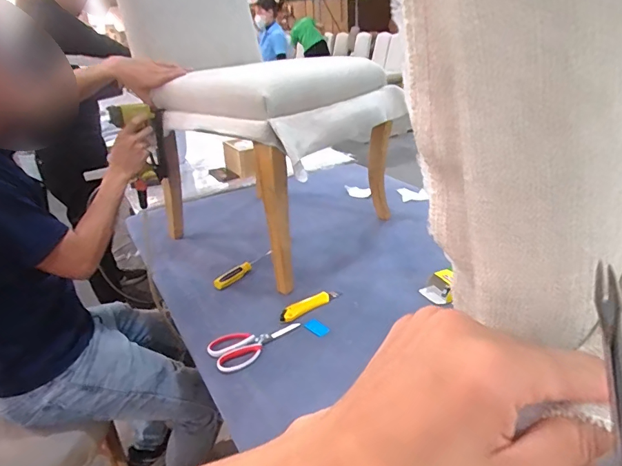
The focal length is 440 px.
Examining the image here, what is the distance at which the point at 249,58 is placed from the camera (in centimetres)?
144.5

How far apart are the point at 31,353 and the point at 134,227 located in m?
0.587

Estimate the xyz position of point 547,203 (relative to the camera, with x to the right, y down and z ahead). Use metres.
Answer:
(0.106, -0.013, 0.195)

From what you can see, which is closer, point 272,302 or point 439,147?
point 439,147

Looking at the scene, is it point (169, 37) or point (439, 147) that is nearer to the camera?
point (439, 147)

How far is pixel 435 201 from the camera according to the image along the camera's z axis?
0.256 metres

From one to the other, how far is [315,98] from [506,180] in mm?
841

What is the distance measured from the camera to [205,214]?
1528 millimetres

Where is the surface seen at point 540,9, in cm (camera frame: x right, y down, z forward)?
(8.9, -8.7, 16.9)

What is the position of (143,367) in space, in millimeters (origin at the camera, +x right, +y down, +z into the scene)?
(-389, 311, 1007)

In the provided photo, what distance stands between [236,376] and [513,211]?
29.16 inches

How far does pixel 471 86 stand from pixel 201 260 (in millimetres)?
1145

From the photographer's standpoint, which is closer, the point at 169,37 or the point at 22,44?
the point at 22,44

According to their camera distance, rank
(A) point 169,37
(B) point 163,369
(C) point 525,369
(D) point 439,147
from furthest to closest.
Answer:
(A) point 169,37, (B) point 163,369, (D) point 439,147, (C) point 525,369

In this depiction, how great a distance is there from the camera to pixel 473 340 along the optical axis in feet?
0.567

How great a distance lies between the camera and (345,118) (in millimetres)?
1006

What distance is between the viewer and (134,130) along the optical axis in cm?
101.3

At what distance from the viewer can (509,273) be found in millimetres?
213

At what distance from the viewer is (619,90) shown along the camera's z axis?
0.588ft

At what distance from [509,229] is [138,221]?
140.5 centimetres

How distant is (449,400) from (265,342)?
2.402ft

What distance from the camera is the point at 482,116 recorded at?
193 mm

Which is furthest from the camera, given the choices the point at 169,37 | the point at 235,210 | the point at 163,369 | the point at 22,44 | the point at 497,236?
the point at 235,210
